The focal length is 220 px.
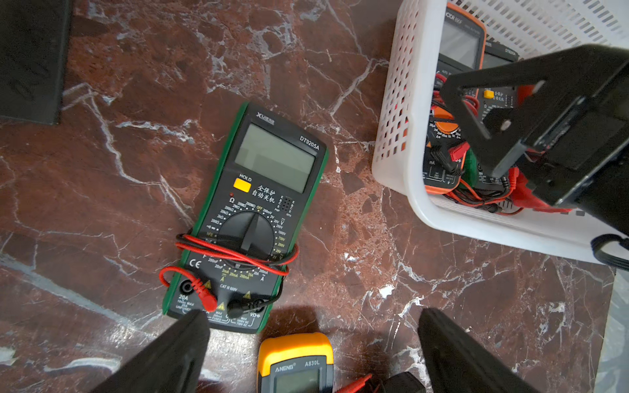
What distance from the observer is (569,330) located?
1.328ft

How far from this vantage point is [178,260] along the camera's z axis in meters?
0.19

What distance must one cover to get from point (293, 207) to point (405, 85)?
0.436 ft

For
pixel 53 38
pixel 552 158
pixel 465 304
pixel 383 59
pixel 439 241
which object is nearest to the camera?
pixel 552 158

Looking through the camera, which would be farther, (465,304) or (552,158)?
(465,304)

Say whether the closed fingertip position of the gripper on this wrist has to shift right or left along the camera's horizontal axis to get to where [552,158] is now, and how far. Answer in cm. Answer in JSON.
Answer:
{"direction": "right", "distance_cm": 13.6}

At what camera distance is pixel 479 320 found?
12.66 inches

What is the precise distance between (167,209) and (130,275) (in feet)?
0.19

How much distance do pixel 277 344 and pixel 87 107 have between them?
238mm

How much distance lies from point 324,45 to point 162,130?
0.17m

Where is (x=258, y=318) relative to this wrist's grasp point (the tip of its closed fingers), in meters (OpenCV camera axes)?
(-0.045, 0.044, 0.085)

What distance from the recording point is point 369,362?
0.26 meters

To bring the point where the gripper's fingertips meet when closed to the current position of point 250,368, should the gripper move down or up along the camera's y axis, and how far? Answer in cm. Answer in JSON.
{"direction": "down", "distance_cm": 10.7}

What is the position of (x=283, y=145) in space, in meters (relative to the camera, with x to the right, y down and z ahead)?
(-0.025, -0.041, 0.193)

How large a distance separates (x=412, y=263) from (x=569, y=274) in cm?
36.6

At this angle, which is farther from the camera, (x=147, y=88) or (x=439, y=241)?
(x=439, y=241)

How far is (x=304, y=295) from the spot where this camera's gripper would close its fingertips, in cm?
14.4

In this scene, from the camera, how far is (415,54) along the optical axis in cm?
14.5

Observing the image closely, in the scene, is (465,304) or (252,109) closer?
(252,109)

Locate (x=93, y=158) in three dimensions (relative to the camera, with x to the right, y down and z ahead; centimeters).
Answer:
(-16.9, -2.7, 17.0)

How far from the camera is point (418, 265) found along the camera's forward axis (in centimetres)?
28.0

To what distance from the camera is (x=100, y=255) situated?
173 mm

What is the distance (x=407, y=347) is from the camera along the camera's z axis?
0.914ft

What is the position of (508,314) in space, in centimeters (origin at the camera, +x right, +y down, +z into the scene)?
(30.6, 17.4, 34.4)

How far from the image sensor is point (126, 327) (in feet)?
0.59

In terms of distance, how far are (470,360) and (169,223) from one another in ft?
0.69

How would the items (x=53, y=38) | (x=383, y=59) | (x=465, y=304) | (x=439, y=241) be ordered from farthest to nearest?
(x=465, y=304) > (x=439, y=241) > (x=383, y=59) > (x=53, y=38)
